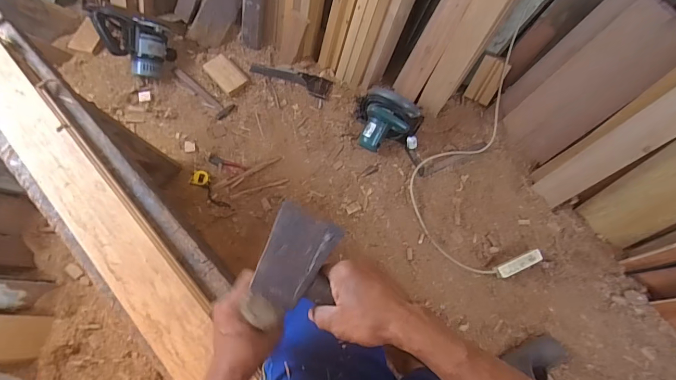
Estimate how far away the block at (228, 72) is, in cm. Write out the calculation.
Edge pixels: (211, 58), (240, 89)
Real size ≈ 16.9 cm
Size in the image = sqrt((240 - 211)^2 + (89 - 58)^2) = 42 px
Focal length ≈ 370 px
Depth = focal length * real size / size in the image = 370 * 16.9 / 42 = 148.9 cm
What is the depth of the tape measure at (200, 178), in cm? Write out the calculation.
Edge pixels: (189, 180), (210, 180)
Real size ≈ 7.5 cm
Size in the image = 210 - 189 = 21 px
Depth = focal length * real size / size in the image = 370 * 7.5 / 21 = 132.1 cm
